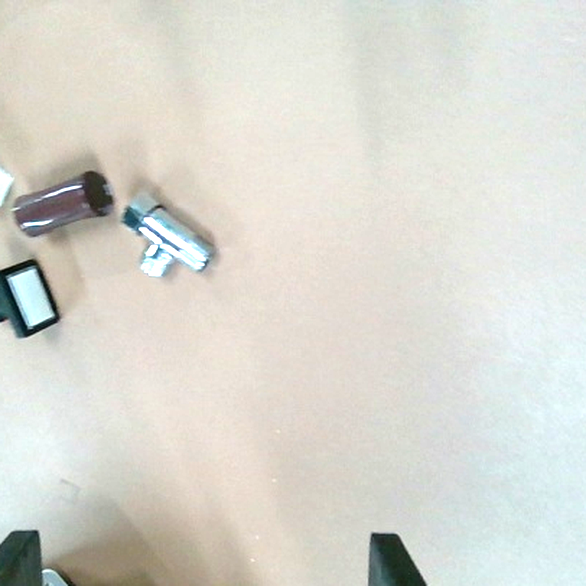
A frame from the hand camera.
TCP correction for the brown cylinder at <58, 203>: 103 mm to the left / 139 mm up
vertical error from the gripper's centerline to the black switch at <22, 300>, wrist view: 78 mm up
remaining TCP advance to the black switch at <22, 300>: 239 mm
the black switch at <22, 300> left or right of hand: Left
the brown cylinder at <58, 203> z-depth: 349 mm
